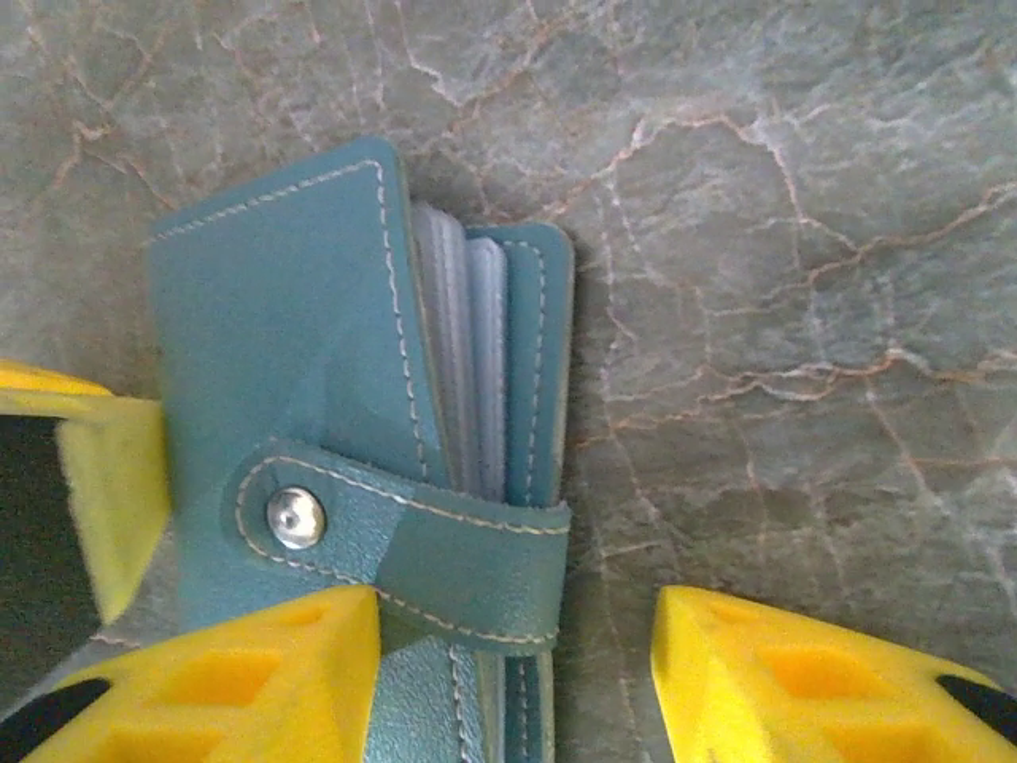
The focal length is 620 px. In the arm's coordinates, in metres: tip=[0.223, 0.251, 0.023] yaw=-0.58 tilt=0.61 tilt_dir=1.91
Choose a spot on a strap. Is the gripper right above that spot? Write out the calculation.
Strap: at (461, 557)
Spot straight below the gripper: (517, 610)
Offset right in the image: about -0.002 m
Offset up in the image: about 0.012 m
Image right, in the arm's axes = (cos(yaw), sin(yaw)) = (cos(-0.58), sin(-0.58)) = (0.836, -0.548)
Image up, in the arm's axes = (-sin(yaw), cos(yaw)) = (0.548, 0.836)
Move = offset right * image right + offset up * image up = -0.002 * (0.836, -0.548) + 0.012 * (0.548, 0.836) = (0.005, 0.011) m
Target = tip + move = (0.223, 0.251) + (0.005, 0.011) = (0.228, 0.262) m
Length of the move = sqrt(0.005^2 + 0.011^2) = 0.012 m
Lined up (within 0.02 m)? 0.012 < 0.02, so yes
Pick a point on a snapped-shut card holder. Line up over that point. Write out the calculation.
Snapped-shut card holder: at (318, 366)
Spot straight below the gripper: (517, 610)
Offset right in the image: about -0.029 m
Offset up in the image: about 0.036 m
Image right, in the arm's axes = (cos(yaw), sin(yaw)) = (cos(-0.58), sin(-0.58)) = (0.836, -0.548)
Image up, in the arm's axes = (-sin(yaw), cos(yaw)) = (0.548, 0.836)
Move = offset right * image right + offset up * image up = -0.029 * (0.836, -0.548) + 0.036 * (0.548, 0.836) = (-0.005, 0.046) m
Target = tip + move = (0.223, 0.251) + (-0.005, 0.046) = (0.218, 0.297) m
Length of the move = sqrt((-0.005)^2 + 0.046^2) = 0.046 m
Already lined up (within 0.02 m)? 0.046 >= 0.02, so no
